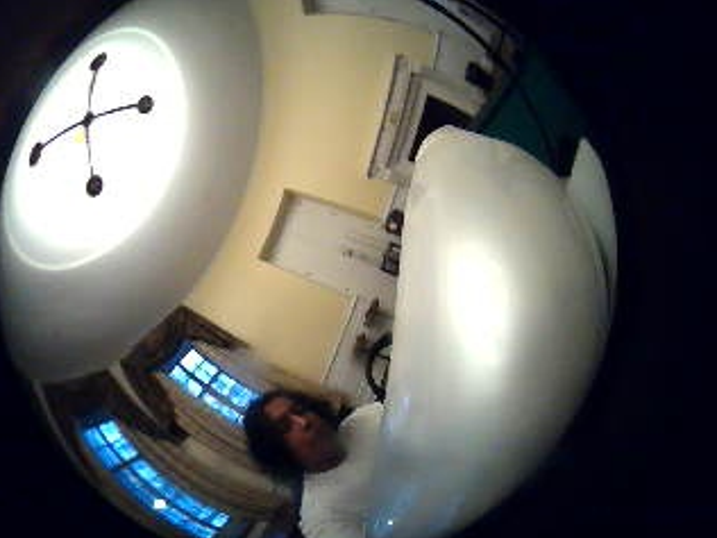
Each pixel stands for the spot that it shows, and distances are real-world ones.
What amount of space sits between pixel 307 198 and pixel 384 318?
2.741m

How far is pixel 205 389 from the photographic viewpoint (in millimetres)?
1805

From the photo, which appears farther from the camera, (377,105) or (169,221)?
(377,105)

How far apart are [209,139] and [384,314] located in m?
4.308

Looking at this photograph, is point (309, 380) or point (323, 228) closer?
point (309, 380)

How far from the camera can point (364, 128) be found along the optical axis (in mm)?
2530

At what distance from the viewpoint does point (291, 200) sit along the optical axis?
334.7 centimetres

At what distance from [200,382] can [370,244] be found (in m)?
3.987

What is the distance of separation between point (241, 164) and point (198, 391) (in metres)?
4.325

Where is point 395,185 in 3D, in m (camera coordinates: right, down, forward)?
(0.724, -1.486, 2.994)

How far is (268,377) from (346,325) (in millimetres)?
1445

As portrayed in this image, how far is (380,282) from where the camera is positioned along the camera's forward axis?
10.683 ft

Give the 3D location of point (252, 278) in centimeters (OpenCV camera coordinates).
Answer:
(-188.5, 18.7, 279.3)

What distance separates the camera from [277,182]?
2958mm

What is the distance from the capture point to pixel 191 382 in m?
1.741

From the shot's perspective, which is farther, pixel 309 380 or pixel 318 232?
pixel 318 232

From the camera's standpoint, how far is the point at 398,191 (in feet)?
10.046

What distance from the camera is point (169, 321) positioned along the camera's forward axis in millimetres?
1653

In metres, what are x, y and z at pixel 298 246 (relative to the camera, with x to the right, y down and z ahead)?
(-1.136, -0.438, 3.203)

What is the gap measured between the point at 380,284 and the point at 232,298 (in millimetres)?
2665

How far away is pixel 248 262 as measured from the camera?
9.483 ft
